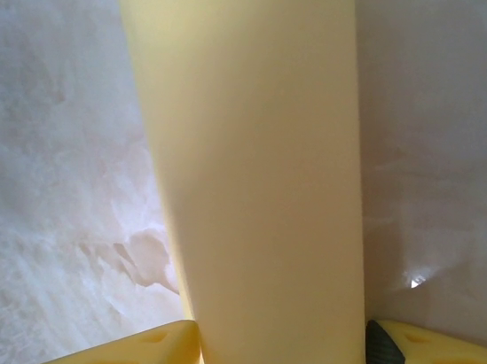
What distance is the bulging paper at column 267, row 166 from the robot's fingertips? 4.8 cm
